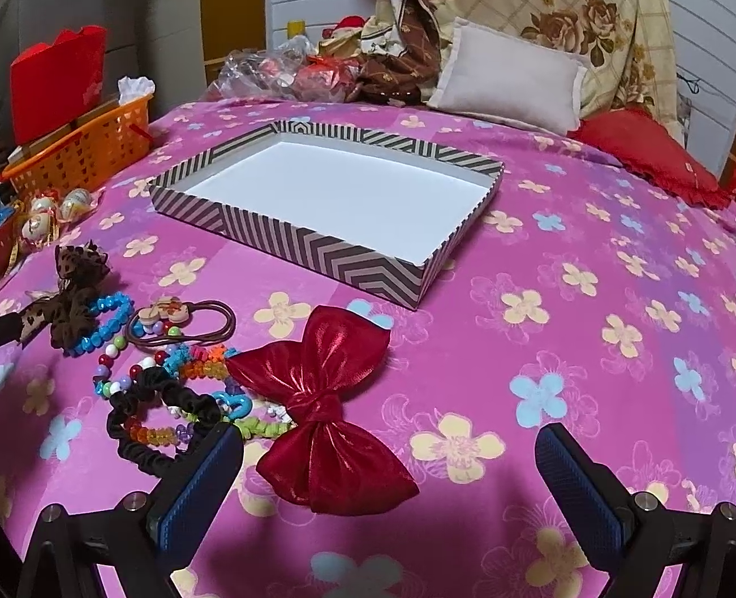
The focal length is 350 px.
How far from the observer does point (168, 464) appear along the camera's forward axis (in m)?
0.138

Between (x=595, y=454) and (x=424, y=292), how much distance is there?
14.7 centimetres

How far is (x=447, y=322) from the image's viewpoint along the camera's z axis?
220 millimetres

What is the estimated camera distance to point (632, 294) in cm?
24.6

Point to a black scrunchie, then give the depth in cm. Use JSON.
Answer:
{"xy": [151, 418], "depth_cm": 16.5}

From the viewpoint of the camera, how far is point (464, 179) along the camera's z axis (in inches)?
14.82

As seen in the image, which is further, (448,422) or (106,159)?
(106,159)

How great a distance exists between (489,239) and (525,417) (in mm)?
173

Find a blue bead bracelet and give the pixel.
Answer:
(104, 322)

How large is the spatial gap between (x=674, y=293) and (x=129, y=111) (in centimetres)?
81.9

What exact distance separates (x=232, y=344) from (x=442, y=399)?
131mm

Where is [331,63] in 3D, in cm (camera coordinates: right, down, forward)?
(-11.4, -69.5, 85.5)

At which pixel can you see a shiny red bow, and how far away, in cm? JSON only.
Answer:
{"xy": [324, 406], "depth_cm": 15.4}

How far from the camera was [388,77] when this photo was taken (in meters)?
0.800

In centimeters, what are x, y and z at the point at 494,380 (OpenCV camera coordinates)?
(7.2, 4.6, 18.7)

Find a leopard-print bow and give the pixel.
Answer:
(76,264)

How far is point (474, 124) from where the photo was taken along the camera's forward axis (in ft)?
1.895

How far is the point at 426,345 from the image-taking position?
20.7 cm

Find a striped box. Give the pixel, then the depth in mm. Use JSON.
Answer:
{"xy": [289, 241], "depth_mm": 245}

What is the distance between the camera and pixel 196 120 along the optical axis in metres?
0.641

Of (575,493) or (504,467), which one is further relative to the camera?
(504,467)

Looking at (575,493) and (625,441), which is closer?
(575,493)
